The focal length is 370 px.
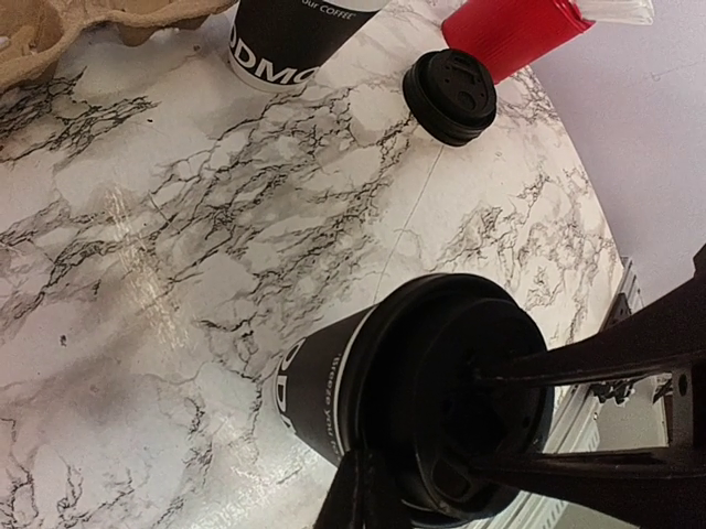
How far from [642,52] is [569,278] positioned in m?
0.402

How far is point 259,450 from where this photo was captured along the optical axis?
181 millimetres

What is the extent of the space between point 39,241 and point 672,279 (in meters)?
0.826

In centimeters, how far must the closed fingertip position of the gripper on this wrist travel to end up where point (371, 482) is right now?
1.9

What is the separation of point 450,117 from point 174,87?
215mm

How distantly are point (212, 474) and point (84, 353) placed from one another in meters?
0.090

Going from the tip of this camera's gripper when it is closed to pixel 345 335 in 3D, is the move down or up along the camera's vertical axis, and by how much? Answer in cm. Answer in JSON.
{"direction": "up", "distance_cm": 3.3}

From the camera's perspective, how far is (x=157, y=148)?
183 mm

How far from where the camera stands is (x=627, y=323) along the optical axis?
7.0cm

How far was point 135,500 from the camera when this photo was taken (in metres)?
0.140

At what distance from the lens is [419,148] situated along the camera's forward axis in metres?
0.296

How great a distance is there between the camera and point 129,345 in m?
0.158

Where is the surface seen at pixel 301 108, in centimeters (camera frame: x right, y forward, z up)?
(-4.1, 24.2, 11.4)

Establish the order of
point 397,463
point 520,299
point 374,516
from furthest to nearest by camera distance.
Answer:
point 520,299 > point 397,463 > point 374,516

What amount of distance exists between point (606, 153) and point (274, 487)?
66.1 cm

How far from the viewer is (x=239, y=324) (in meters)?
0.192

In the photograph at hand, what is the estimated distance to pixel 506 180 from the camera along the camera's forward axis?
36.0 centimetres

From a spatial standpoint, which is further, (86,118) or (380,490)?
(86,118)

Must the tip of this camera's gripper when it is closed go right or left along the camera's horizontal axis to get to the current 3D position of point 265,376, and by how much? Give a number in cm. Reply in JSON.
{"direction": "left", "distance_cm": 5.2}

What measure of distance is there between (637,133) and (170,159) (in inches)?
25.52

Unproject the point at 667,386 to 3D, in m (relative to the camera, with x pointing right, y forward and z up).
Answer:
(0.617, 0.545, -0.229)

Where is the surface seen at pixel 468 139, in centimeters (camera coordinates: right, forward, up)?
(10.0, 31.8, 12.1)

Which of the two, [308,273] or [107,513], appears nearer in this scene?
[107,513]

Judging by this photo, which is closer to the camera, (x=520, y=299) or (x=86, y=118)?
(x=86, y=118)

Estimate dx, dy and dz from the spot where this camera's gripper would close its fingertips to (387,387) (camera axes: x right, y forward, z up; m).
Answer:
(0.006, 0.001, 0.023)

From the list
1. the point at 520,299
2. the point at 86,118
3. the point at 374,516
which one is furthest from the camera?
the point at 520,299

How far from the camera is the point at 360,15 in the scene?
0.543 feet
